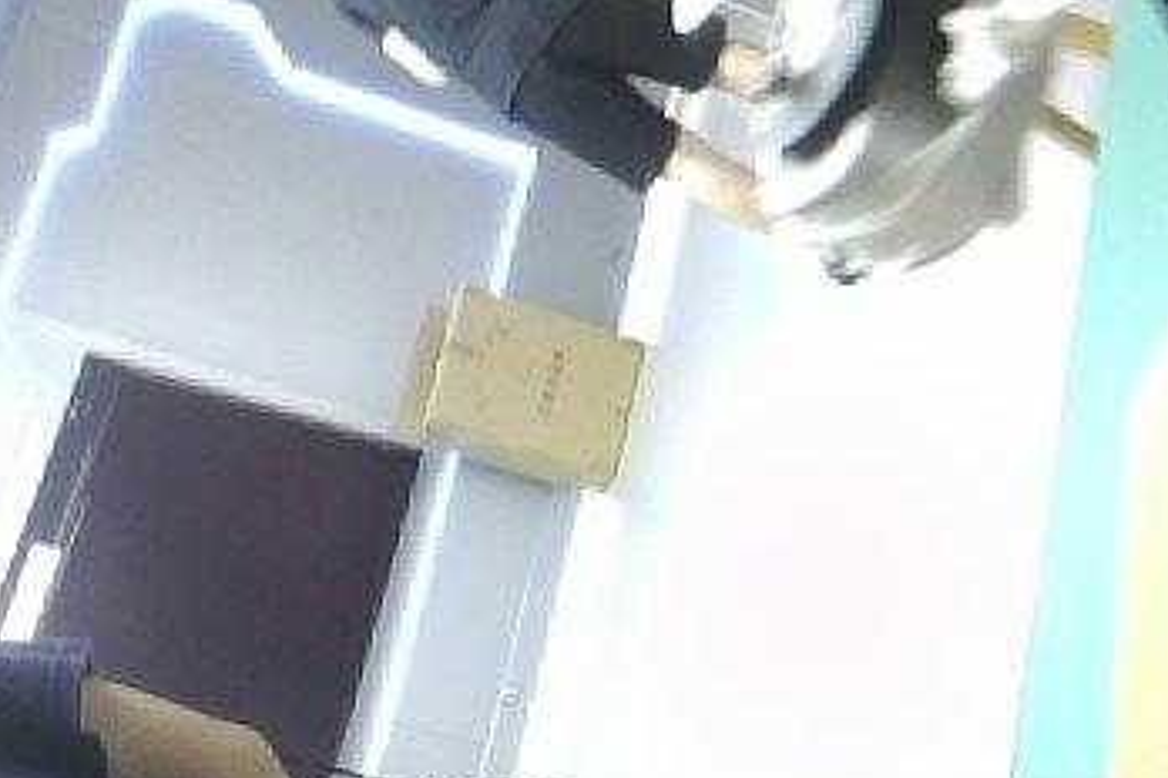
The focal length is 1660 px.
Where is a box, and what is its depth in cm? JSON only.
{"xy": [528, 387], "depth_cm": 532.8}
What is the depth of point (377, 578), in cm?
517.6
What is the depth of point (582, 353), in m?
5.374
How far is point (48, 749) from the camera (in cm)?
106.4
